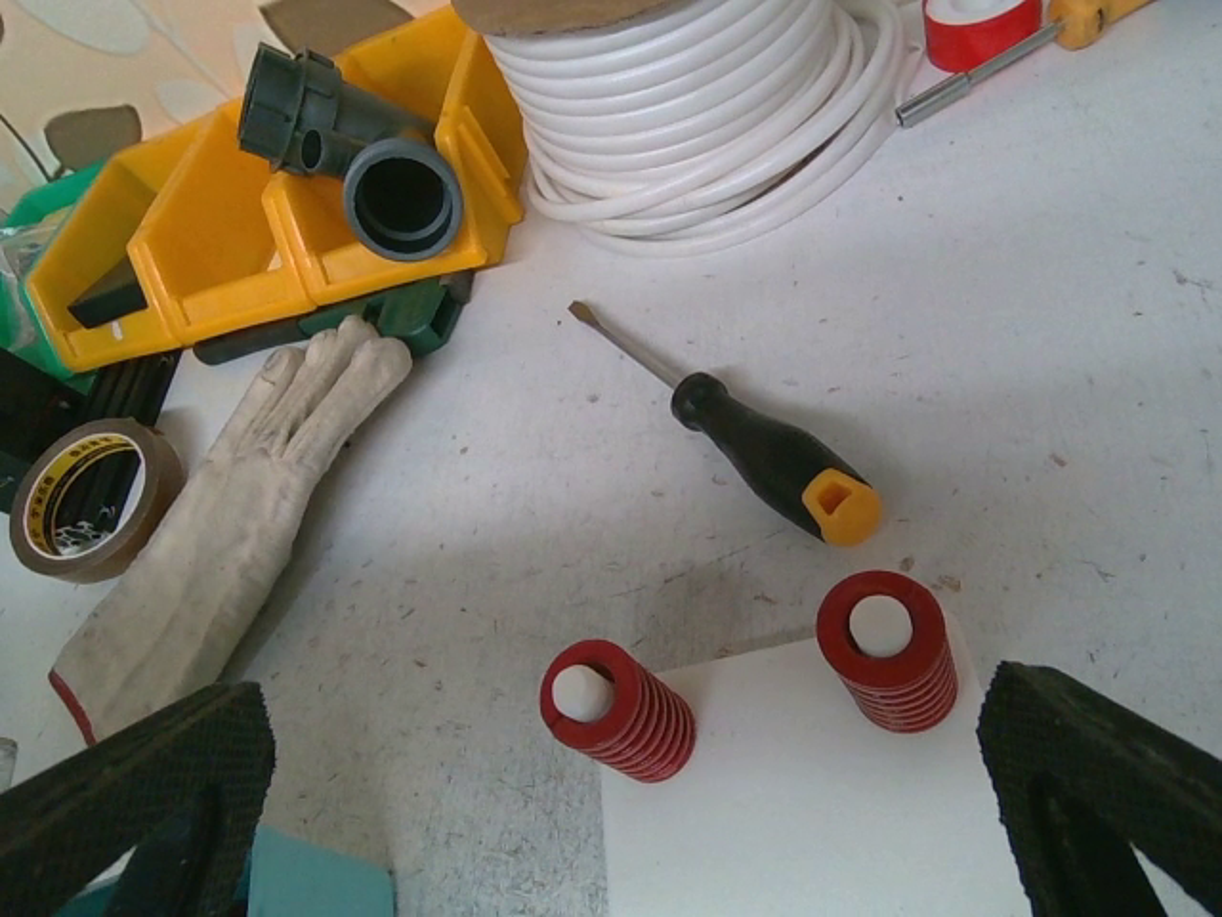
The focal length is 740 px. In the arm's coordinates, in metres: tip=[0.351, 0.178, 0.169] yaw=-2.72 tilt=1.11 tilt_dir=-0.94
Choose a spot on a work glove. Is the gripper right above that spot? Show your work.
Work glove: at (163, 635)
Spot straight below the gripper: (829, 853)
Gap right in the picture ~ -0.301 m
Gap up in the picture ~ 0.103 m
Picture right, in the arm's axes = (cos(yaw), sin(yaw)) = (cos(-2.72), sin(-2.72)) = (-0.912, -0.409)
Picture up, in the arm's axes = (-sin(yaw), cos(yaw)) = (0.409, -0.912)
Move = gap right * picture right + gap up * picture up = -0.301 * (-0.912, -0.409) + 0.103 * (0.409, -0.912) = (0.317, 0.029) m
Target = tip + move = (0.351, 0.178) + (0.317, 0.029) = (0.668, 0.207) m
Distance to move = sqrt(0.317**2 + 0.029**2) = 0.318 m
Lined up (within 0.02 m)? 0.318 >= 0.02, so no
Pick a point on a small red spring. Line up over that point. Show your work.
Small red spring: at (642, 736)
Spot straight below the gripper: (829, 853)
Gap right in the picture ~ -0.037 m
Gap up in the picture ~ 0.024 m
Picture right, in the arm's axes = (cos(yaw), sin(yaw)) = (cos(-2.72), sin(-2.72)) = (-0.912, -0.409)
Picture up, in the arm's axes = (-sin(yaw), cos(yaw)) = (0.409, -0.912)
Move = gap right * picture right + gap up * picture up = -0.037 * (-0.912, -0.409) + 0.024 * (0.409, -0.912) = (0.044, -0.007) m
Target = tip + move = (0.351, 0.178) + (0.044, -0.007) = (0.395, 0.171) m
Distance to move = sqrt(0.044**2 + (-0.007)**2) = 0.045 m
Already lined up (within 0.02 m)? 0.045 >= 0.02, so no
